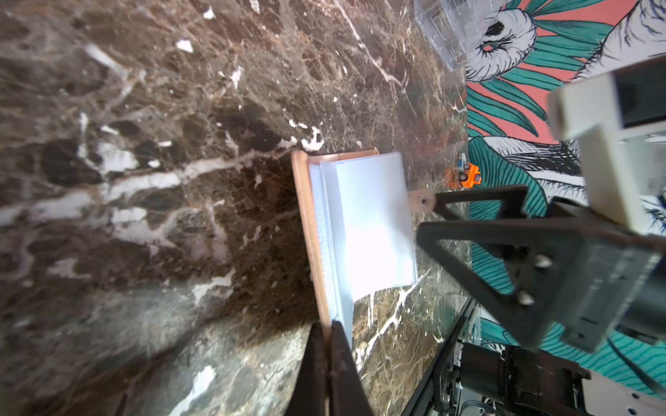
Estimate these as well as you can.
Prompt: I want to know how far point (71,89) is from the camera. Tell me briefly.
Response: Close to 7.1 cm.

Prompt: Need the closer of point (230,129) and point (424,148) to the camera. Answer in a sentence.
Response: That's point (230,129).

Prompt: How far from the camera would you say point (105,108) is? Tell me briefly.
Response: Somewhere near 7.7 cm.

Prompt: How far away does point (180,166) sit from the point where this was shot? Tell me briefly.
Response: 9.3 cm, roughly.

